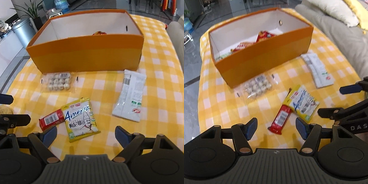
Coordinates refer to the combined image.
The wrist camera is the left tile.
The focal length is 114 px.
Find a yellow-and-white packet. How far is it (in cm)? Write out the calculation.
Position in the image: (81, 118)
Endpoints: (73, 101), (85, 137)
Span in pixels = sqrt((85 - 73)^2 + (137 - 101)^2) = 38 px
True span ≈ 8.2 cm
Depth = focal length * true span / span in pixels = 114 * 8.2 / 38 = 24.6 cm
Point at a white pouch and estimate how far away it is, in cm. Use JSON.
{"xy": [130, 96], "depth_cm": 24.7}
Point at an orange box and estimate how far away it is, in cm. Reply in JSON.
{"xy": [88, 54], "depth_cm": 26.1}
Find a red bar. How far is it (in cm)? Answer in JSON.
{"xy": [52, 118], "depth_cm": 24.9}
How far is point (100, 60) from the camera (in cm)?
27.3
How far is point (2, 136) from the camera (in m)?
0.086
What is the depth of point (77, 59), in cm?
27.8
